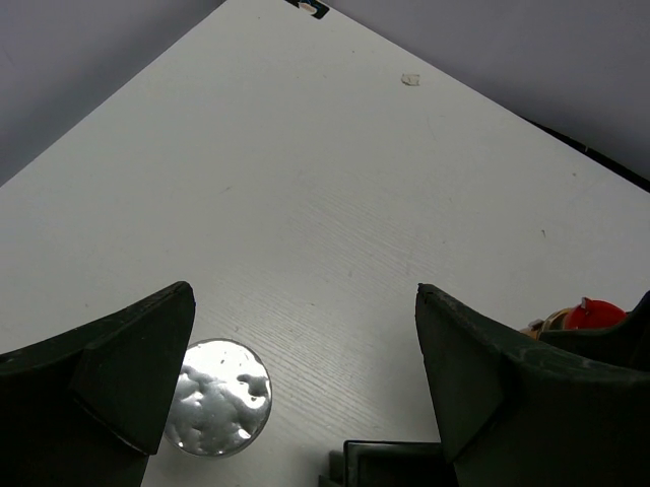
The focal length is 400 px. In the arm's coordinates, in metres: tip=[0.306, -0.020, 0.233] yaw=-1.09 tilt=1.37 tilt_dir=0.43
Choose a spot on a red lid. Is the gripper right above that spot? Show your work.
Red lid: at (591, 314)
Going straight down, the gripper lands at: (245, 380)
Error right in the picture ≈ 0.223 m
Error up in the picture ≈ 0.032 m
Picture right, in the arm's axes = (cos(yaw), sin(yaw)) = (cos(-1.09), sin(-1.09)) = (0.462, -0.887)
Picture up, in the arm's axes = (-sin(yaw), cos(yaw)) = (0.887, 0.462)
Move = error right × picture right + error up × picture up = 0.223 × (0.462, -0.887) + 0.032 × (0.887, 0.462) = (0.131, -0.183) m
Target = tip + move = (0.306, -0.020) + (0.131, -0.183) = (0.437, -0.203) m
Length of the move = √(0.131² + (-0.183)²) = 0.225 m
Lined up (within 0.02 m)? 0.225 ≥ 0.02, so no
